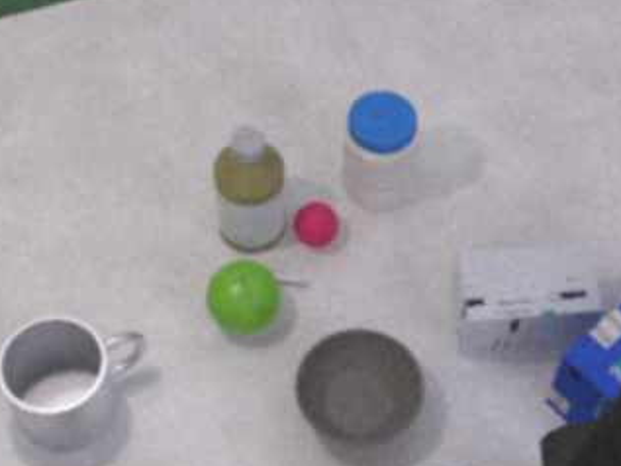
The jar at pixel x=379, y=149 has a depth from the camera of 1.2 m.
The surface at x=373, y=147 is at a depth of 1.2 m.
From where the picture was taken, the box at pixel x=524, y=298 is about 1.2 m away.
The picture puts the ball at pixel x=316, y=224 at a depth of 1.2 m.
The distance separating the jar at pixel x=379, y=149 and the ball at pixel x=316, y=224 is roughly 0.1 m.
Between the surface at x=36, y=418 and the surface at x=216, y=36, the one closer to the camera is the surface at x=36, y=418.
